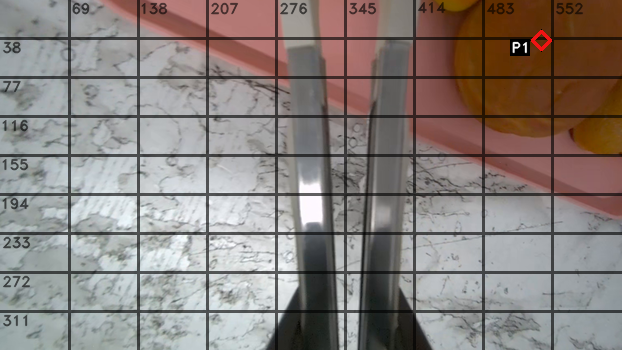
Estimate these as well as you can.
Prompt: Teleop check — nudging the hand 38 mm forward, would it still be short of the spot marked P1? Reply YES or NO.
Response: YES

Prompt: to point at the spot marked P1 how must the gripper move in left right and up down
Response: The gripper is lined up with the spot marked P1 once it moves 89 mm to the right and 71 mm up.

